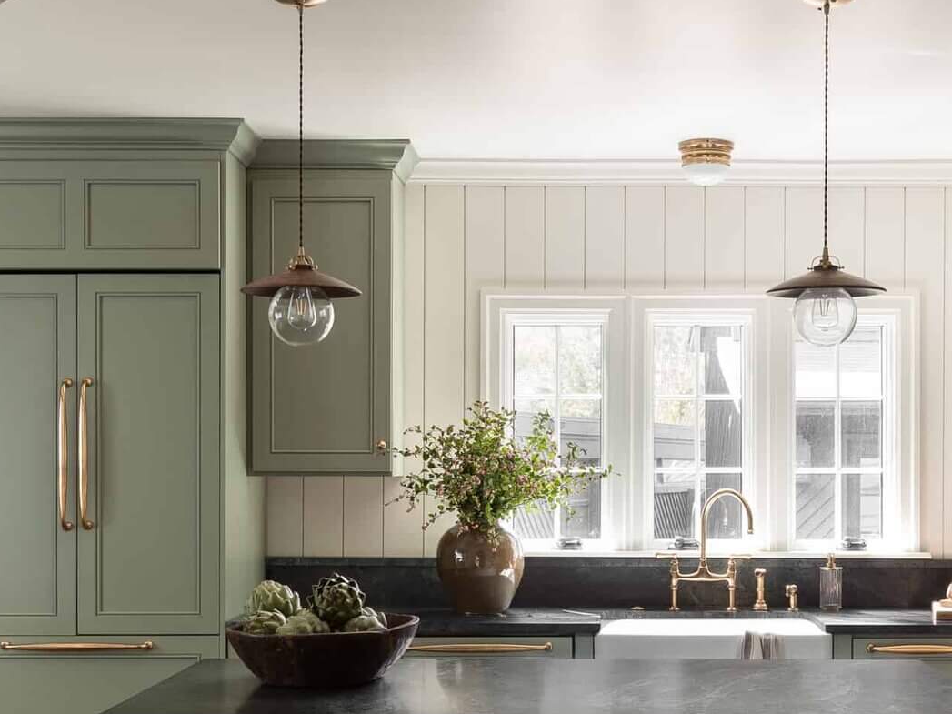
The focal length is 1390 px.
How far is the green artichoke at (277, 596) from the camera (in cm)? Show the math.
Edges: (248, 602), (301, 604)
Physical size ≈ 12.8 cm
Size in the image = √((301 − 248)² + (604 − 602)²) = 53 px
Distance from the camera = focal length × physical size / size in the image = 1390 × 12.8 / 53 = 335.7 cm
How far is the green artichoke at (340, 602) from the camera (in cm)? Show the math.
Edges: (318, 580), (357, 618)
Physical size ≈ 12.8 cm
Size in the image = √((357 − 318)² + (618 − 580)²) = 54 px
Distance from the camera = focal length × physical size / size in the image = 1390 × 12.8 / 54 = 329.5 cm
